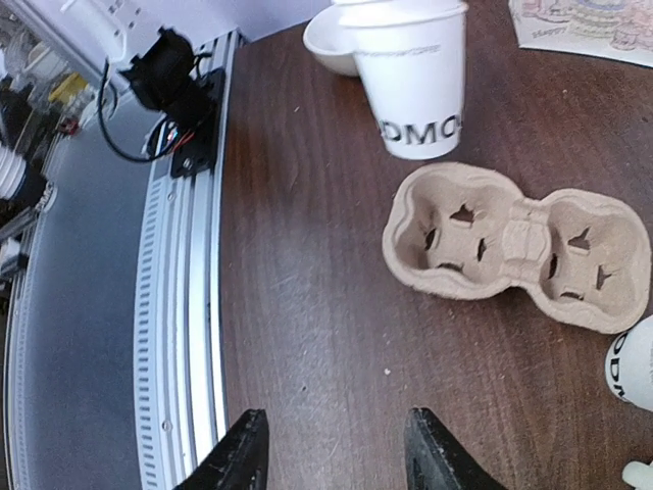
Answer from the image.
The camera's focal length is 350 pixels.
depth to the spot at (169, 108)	0.388 m.
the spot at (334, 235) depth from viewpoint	0.322 m.
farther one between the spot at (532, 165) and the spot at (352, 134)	The spot at (352, 134).
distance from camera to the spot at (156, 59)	0.320 m.
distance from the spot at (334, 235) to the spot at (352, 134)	0.117 m.
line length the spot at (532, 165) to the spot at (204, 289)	0.350 m.
